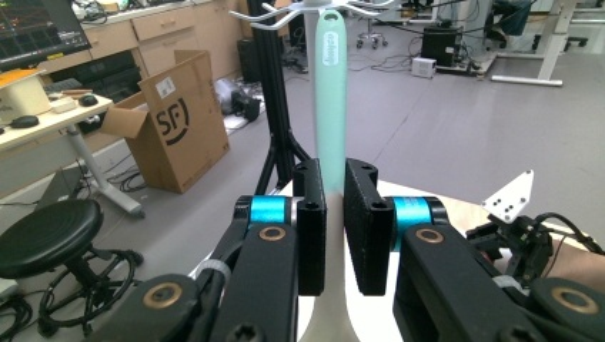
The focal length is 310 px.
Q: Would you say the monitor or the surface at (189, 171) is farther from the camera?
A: The surface at (189, 171)
